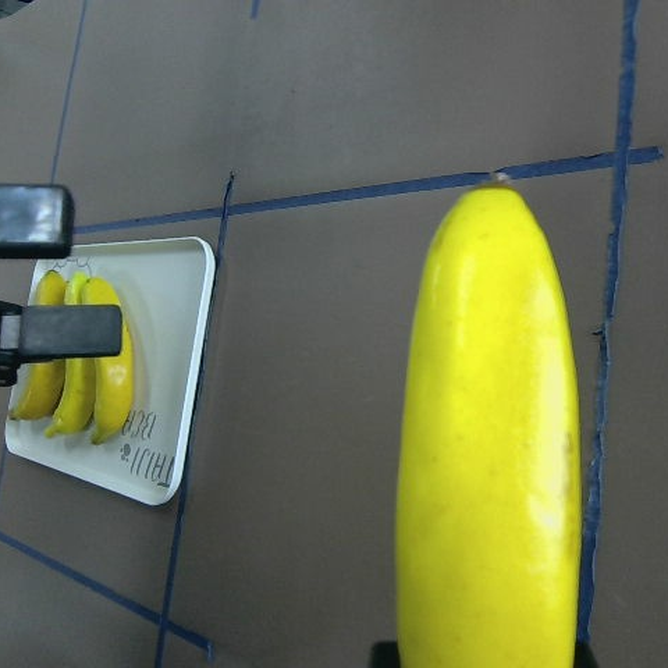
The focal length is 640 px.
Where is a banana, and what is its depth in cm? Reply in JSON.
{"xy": [489, 479], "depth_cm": 12.4}
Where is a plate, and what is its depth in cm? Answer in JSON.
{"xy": [160, 277], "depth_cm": 69.3}
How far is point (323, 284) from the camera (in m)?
0.548
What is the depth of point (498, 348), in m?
0.132
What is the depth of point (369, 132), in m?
0.542
